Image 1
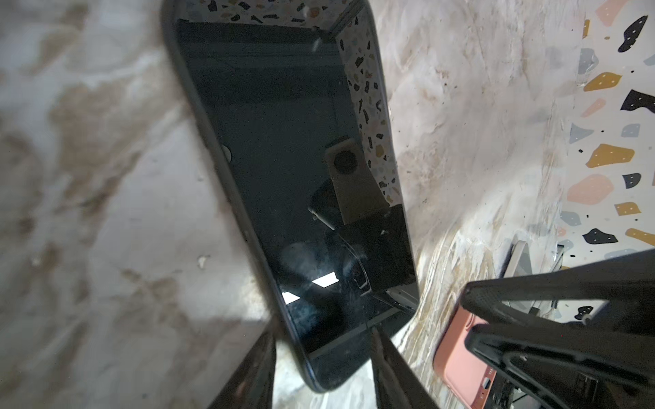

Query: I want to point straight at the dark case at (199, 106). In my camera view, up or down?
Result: up
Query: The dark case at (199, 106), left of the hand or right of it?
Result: left
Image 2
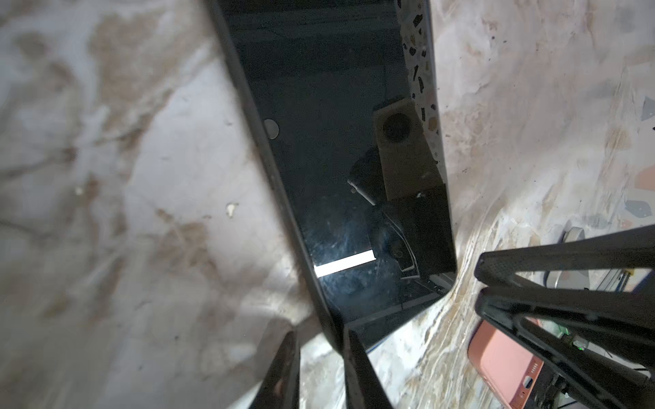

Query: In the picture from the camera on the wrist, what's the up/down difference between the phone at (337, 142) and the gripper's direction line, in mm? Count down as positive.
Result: -72
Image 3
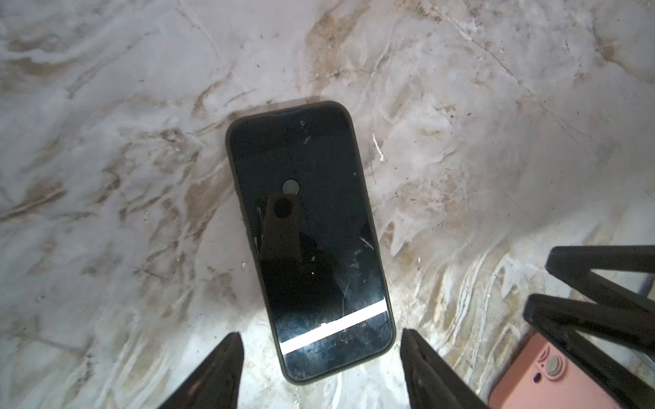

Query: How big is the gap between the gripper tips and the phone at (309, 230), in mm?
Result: 62
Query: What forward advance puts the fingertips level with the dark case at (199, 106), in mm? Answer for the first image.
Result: 17
